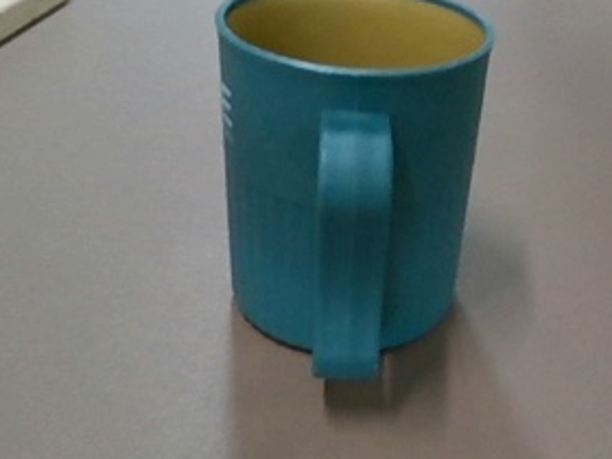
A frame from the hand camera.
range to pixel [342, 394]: 9.8 in.
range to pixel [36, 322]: 10.9 in.
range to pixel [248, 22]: 10.2 in.
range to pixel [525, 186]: 14.1 in.
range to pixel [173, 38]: 19.5 in.
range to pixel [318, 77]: 8.5 in.
